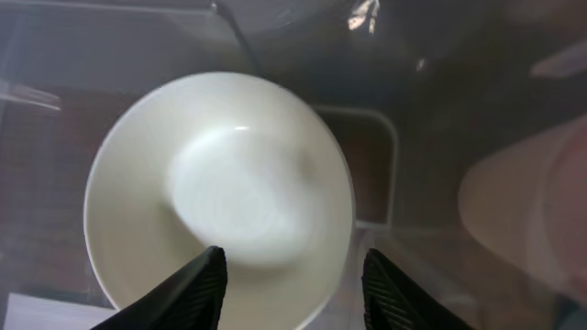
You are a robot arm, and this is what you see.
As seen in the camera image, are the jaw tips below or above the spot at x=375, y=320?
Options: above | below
above
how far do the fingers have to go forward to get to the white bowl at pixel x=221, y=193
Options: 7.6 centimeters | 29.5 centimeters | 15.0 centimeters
7.6 centimeters
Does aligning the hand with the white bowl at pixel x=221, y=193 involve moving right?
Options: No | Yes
No
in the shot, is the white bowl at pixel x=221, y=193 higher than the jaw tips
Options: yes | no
yes
